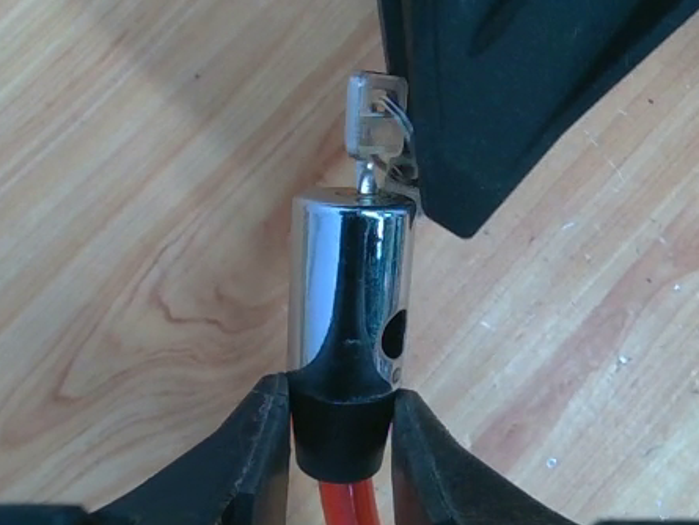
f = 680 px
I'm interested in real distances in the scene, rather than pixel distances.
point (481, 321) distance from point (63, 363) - 5.1 inches
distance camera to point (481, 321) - 8.3 inches
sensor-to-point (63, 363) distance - 8.0 inches
